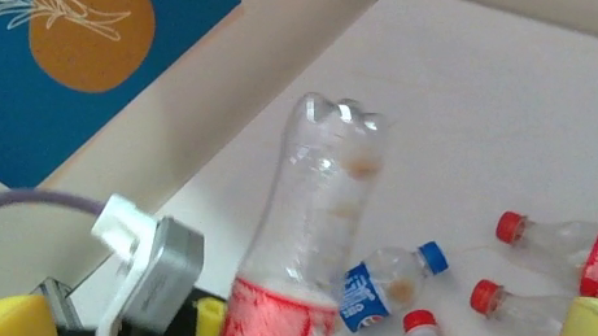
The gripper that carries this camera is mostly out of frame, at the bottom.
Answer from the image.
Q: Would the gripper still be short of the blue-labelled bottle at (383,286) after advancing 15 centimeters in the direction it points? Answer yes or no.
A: yes
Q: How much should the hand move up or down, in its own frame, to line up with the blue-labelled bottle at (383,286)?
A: 26.2 centimeters down
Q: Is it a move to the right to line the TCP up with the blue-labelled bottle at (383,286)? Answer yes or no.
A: yes
